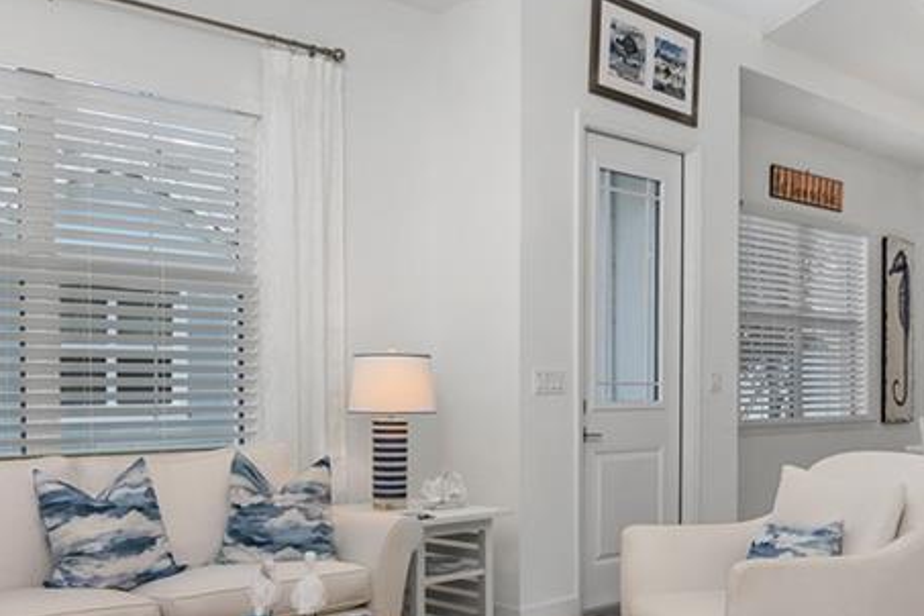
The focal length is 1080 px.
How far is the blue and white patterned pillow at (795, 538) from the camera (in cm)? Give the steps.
Edges: (750, 541), (844, 539)
Physical span ≈ 28.7 cm
Span in the image = √((844 - 750)² + (541 - 539)²) = 94 px
Depth = focal length · physical span / span in the image = 1080 · 28.7 / 94 = 329.7 cm
